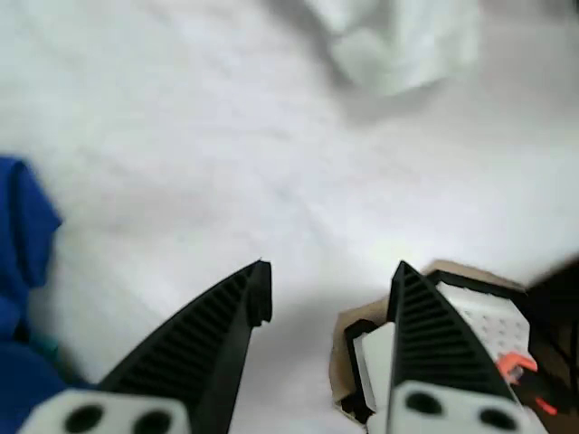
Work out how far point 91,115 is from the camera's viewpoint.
about 18.8 cm
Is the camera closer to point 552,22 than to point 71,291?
yep
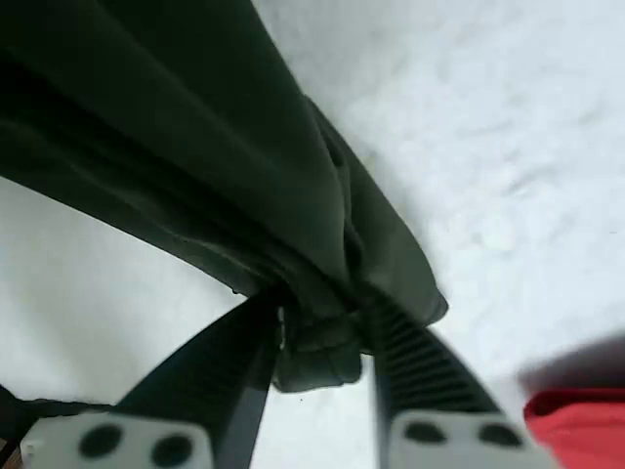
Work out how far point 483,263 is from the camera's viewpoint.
about 18.2 cm
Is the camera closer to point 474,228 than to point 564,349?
yep
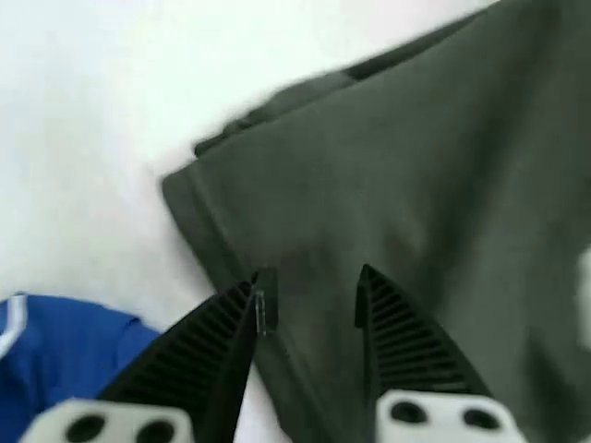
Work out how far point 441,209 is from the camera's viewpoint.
about 16.5 cm
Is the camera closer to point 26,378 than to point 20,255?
yep
